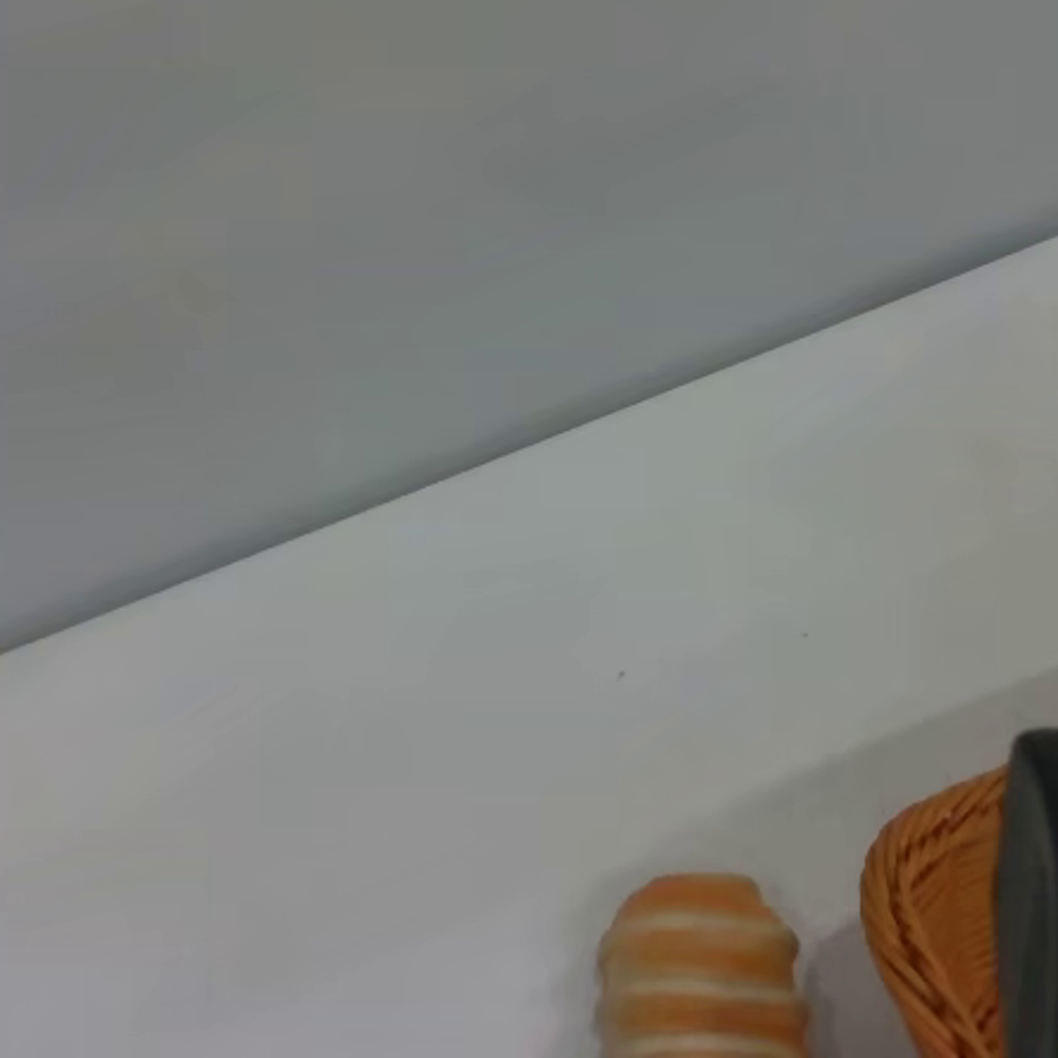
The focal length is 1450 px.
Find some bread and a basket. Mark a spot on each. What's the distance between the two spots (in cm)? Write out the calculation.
Bread: pixel (704, 990), depth ≈ 43.2 cm
Basket: pixel (937, 866), depth ≈ 40.4 cm
Gap across the image ≈ 7.7 cm
Depth gap = 43.2 − 40.4 = 2.8 cm
Total distance = √(gap across the image² + depth gap²) = √(7.7² + 2.8²) = 8.2 cm
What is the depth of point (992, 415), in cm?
62.6
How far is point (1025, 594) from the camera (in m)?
0.566
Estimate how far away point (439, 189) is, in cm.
53.3
